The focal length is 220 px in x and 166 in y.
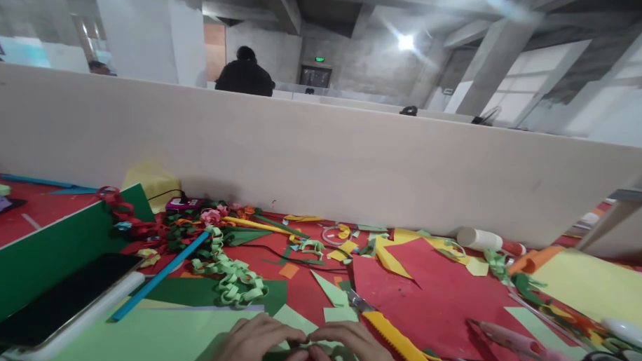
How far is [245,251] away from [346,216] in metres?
0.308

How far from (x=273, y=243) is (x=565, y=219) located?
32.74 inches

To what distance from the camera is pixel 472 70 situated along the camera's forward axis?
12.476 ft

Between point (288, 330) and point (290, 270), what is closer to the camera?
point (288, 330)

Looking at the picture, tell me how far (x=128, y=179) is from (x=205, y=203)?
25.0cm

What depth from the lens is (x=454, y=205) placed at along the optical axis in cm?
63.7

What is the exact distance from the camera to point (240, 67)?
1989 millimetres

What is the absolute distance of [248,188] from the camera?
61.2cm

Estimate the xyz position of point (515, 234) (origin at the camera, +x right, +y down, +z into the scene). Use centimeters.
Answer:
(58.7, 21.6, 70.0)

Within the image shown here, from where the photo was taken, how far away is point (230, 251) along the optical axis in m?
0.482

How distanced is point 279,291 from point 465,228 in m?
0.560

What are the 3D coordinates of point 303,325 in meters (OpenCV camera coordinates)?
(-0.029, 0.310, 0.351)

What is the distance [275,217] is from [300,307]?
0.300 meters

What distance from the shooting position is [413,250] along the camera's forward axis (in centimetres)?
57.1

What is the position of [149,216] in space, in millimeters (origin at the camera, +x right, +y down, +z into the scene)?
(-417, 116, 505)

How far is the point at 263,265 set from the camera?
0.458 m

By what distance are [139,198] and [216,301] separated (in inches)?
13.32

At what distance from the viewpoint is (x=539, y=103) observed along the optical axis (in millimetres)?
4911

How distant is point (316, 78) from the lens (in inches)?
233.64
